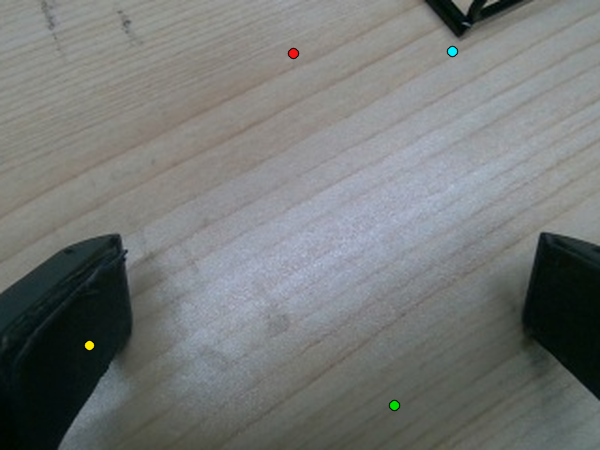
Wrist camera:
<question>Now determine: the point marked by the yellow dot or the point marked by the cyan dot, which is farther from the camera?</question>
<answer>It's the point marked by the cyan dot.</answer>
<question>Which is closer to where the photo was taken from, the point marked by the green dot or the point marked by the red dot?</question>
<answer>Closer: the point marked by the green dot</answer>
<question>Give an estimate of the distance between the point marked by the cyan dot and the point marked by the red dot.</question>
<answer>Estimated: 4.9 centimetres.</answer>
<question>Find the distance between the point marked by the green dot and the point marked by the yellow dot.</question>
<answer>roughly 6.7 centimetres</answer>
